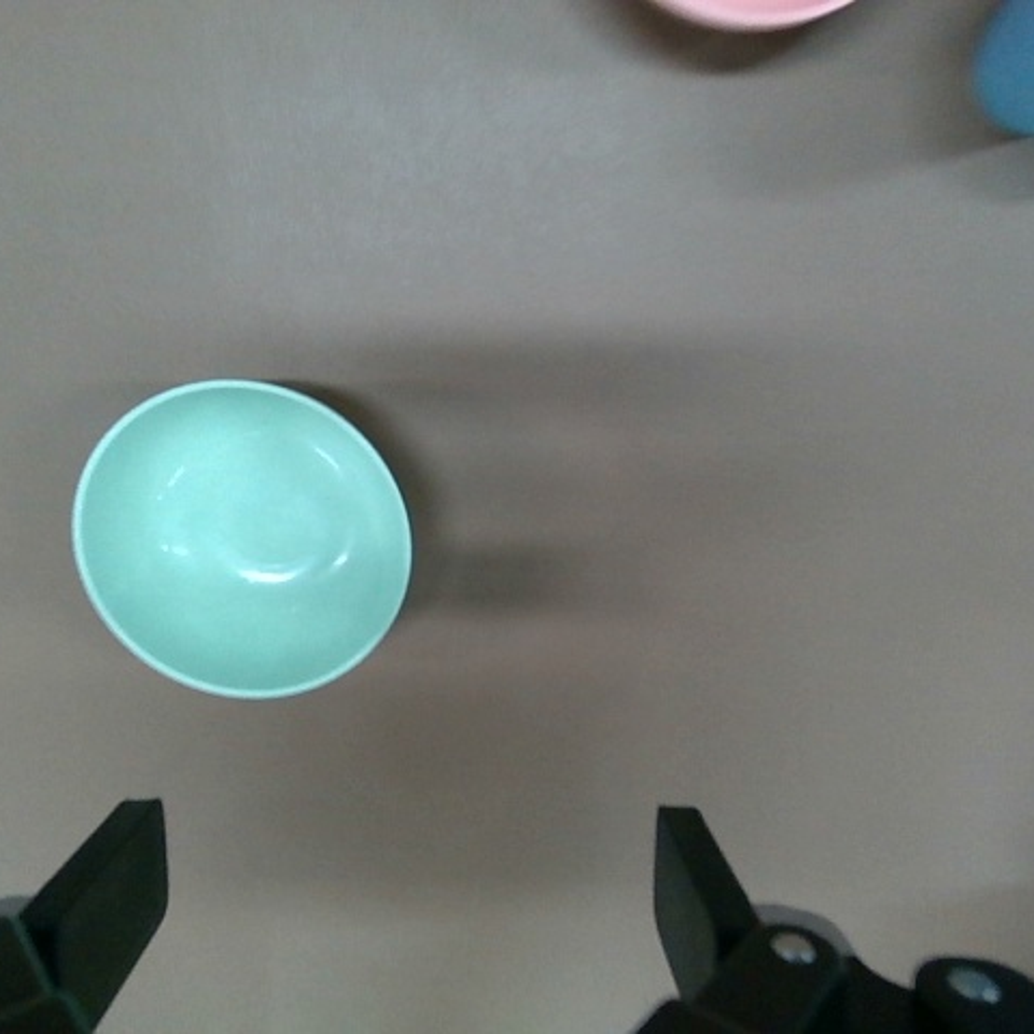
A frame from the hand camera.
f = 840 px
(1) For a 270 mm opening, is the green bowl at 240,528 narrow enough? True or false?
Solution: true
